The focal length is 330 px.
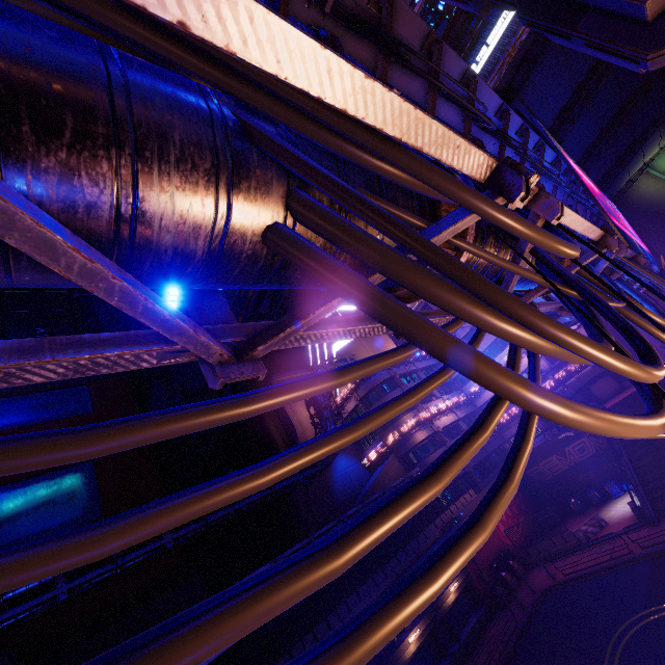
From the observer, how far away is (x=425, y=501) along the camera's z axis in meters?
1.58

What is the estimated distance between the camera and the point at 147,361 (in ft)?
7.53

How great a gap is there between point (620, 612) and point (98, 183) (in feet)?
83.5

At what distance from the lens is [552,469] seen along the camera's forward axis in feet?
108

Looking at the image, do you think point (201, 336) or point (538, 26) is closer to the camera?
point (201, 336)

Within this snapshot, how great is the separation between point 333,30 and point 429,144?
16.0ft

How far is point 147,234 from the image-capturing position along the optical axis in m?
1.80

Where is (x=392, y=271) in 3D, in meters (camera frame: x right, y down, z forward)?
(0.40, -0.41, 2.25)

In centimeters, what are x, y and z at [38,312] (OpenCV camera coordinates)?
(-4417, -305, 5003)

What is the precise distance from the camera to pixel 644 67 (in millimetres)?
4180

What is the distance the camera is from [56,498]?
88.9 feet

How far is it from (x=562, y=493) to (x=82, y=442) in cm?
4207

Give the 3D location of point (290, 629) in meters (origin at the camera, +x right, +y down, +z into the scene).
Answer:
(-2.44, 17.23, 19.31)

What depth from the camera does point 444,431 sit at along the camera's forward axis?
37.4m

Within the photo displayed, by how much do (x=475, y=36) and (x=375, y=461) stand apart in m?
52.6

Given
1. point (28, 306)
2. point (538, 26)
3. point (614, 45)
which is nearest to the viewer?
point (614, 45)

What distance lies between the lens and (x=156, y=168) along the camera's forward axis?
169 centimetres

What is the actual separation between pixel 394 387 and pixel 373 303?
37.9 metres

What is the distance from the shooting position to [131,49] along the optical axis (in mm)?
1979

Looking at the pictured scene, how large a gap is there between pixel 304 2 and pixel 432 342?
228 inches

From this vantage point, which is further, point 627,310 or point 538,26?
point 627,310

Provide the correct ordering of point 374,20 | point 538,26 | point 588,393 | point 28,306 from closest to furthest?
point 538,26
point 374,20
point 588,393
point 28,306

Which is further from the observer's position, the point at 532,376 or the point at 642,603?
the point at 642,603
